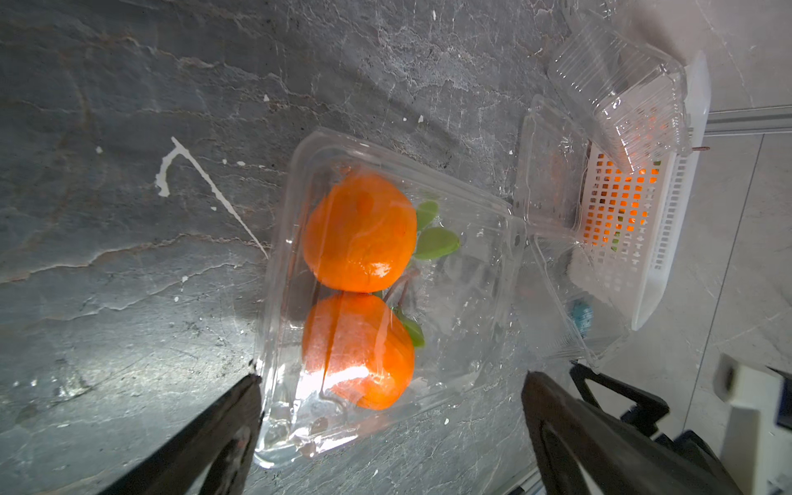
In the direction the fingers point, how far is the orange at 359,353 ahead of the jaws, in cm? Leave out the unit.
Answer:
3.4
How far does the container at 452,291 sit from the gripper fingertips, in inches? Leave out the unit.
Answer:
7.5
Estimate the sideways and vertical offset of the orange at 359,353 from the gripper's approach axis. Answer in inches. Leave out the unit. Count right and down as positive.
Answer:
-0.7, 0.8
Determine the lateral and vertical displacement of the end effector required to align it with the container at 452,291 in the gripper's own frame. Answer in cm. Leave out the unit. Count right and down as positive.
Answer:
5.8, 8.3
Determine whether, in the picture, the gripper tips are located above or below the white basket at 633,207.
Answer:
below
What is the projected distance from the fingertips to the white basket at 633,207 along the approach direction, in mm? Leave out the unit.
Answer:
295
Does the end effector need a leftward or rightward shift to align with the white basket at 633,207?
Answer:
right
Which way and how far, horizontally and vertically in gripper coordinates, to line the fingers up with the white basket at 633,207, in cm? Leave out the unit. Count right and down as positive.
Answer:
33.0, 5.0
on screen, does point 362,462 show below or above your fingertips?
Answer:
below
